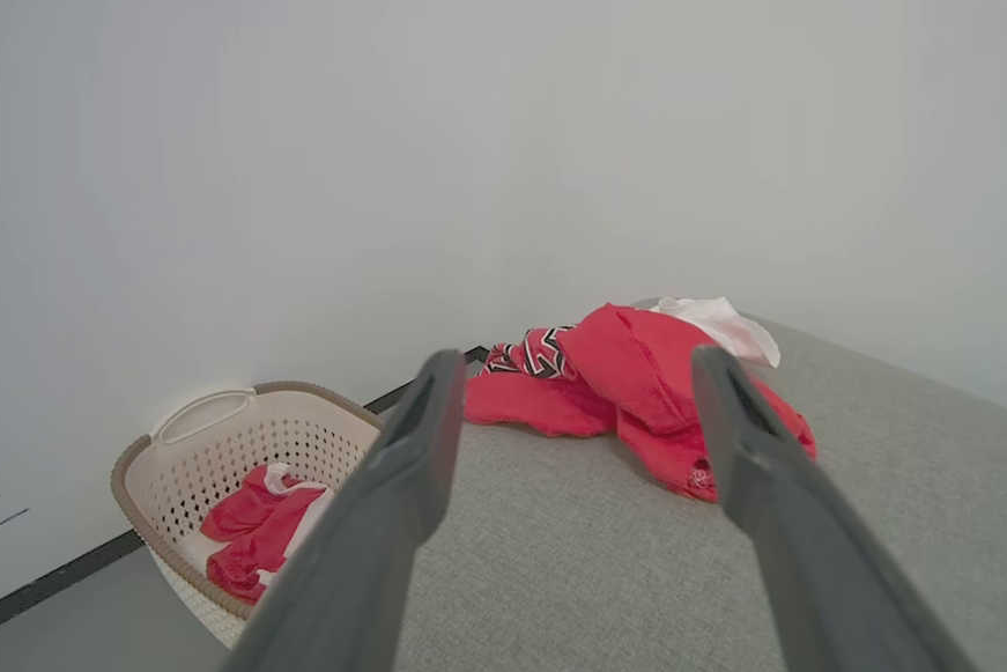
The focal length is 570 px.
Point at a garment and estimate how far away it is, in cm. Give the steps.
Pixel: (591, 379)
Edges: (594, 435), (638, 310)
Span in the image = √((638 − 594)² + (435 − 310)²) = 133 px
True span ≈ 8.5 cm
Depth = focal length × true span ÷ span in the image = 570 × 8.5 ÷ 133 = 36.4 cm
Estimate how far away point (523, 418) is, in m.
0.367
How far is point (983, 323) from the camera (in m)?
0.605
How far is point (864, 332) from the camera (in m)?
0.672
